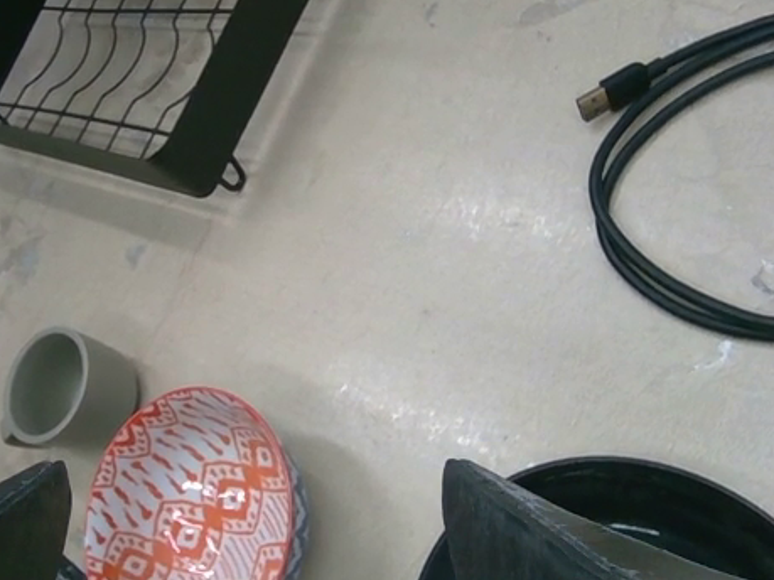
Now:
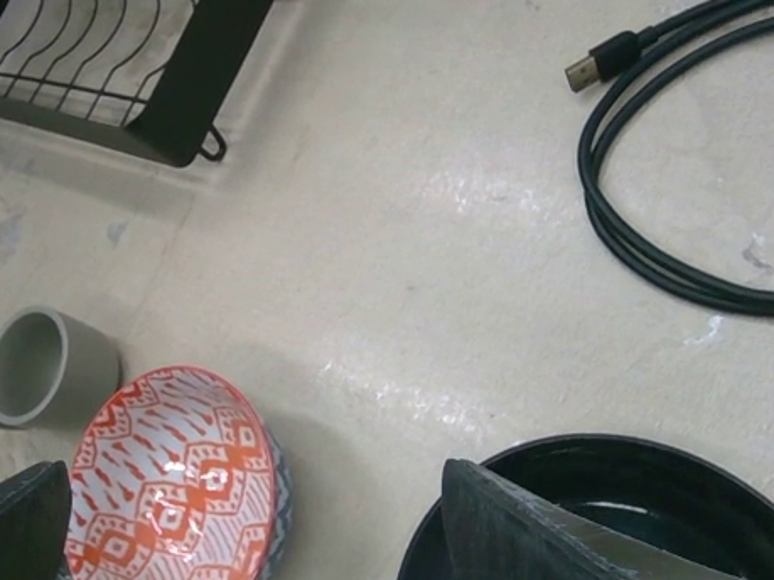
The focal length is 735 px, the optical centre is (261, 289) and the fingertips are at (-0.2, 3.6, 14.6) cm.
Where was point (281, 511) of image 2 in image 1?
[298, 530]
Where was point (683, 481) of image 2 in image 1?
[695, 504]
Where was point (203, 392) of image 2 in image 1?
[221, 412]
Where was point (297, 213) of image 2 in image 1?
[314, 239]
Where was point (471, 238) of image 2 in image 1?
[484, 263]
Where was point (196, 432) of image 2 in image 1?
[214, 452]
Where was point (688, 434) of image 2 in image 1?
[700, 457]
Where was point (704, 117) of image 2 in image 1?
[712, 146]
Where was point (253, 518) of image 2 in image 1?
[270, 537]
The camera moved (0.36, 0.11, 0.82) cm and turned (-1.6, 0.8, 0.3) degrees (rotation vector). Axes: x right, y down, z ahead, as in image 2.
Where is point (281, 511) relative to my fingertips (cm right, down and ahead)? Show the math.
Same point in image 1: (298, 530)
Lens distortion: small
Without the rotation = (298, 530) rotated by (1.6, -0.8, -0.3) degrees = (289, 507)
Shift in x = 289 - 281 = 8 px, too small to triangulate
Estimated depth: about 29.7 cm
Right of the camera = (x - centre x) * depth / focal length = (281 - 261) * 29.7 / 735 = 0.8 cm
Down from the camera = (y - centre y) * depth / focal length = (511 - 289) * 29.7 / 735 = 9.0 cm
From the fingertips = (right, down, depth) - fingertips = (0.8, 9.0, 29.7) - (-0.2, 3.6, 14.6) = (1.0, 5.4, 15.1) cm
Between the fingers? no
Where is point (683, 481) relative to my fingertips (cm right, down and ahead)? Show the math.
Same point in image 1: (695, 504)
Lens distortion: small
Without the rotation = (695, 504) rotated by (1.6, -0.8, -0.3) degrees = (679, 478)
Shift in x = 679 - 683 = -4 px, too small to triangulate
Estimated depth: about 24.8 cm
Right of the camera: about 14.4 cm
Down from the camera: about 6.6 cm
From the fingertips = (right, down, depth) - fingertips = (14.4, 6.6, 24.8) - (-0.2, 3.6, 14.6) = (14.6, 3.0, 10.2) cm
Between the fingers? no
